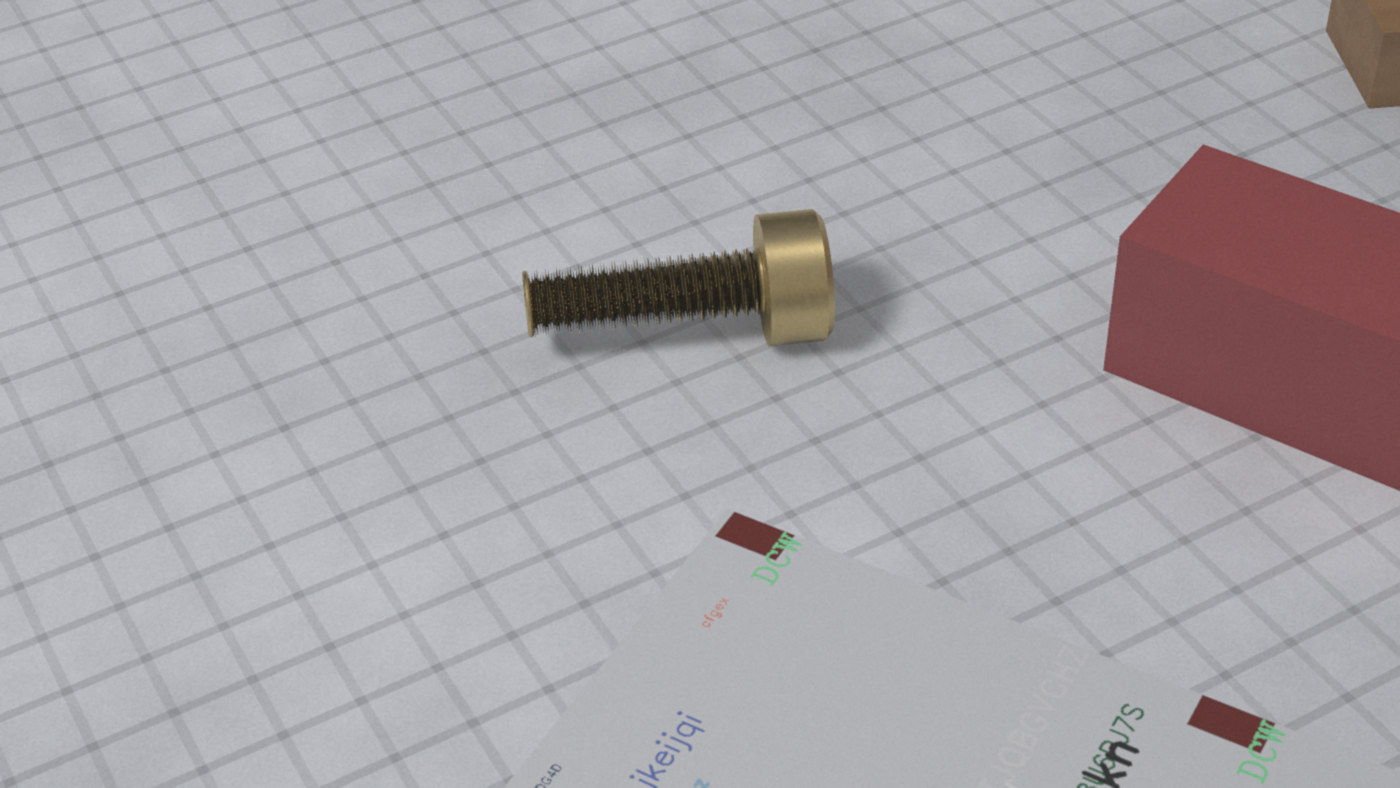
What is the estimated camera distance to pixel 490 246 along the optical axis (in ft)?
1.768

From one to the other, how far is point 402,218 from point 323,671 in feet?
0.488

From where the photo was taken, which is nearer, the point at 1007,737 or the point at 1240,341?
the point at 1007,737

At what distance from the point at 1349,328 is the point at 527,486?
6.94 inches

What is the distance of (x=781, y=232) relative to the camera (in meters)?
0.490

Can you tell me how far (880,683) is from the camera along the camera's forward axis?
40.0 cm

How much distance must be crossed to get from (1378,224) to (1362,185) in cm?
7.8

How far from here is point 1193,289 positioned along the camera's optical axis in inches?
18.43

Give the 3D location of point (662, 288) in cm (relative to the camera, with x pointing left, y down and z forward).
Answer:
(0.8, -2.4, 49.4)

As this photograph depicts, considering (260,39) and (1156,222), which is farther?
(260,39)

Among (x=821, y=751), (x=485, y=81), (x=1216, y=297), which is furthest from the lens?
(x=485, y=81)

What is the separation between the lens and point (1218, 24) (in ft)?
1.977

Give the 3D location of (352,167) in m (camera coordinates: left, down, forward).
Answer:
(0.090, -0.059, 0.565)

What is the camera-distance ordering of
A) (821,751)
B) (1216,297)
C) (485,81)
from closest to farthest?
(821,751)
(1216,297)
(485,81)

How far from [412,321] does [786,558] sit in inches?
5.35

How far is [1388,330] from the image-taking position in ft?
1.464

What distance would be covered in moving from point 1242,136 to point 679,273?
16.4 cm

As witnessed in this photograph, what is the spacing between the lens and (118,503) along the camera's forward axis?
476 mm

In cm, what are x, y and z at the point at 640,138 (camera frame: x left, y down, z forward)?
(1.6, -6.7, 57.1)

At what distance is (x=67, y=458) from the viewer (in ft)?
1.597

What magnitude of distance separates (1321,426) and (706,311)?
0.138 metres

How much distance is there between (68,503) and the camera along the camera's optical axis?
1.562 ft
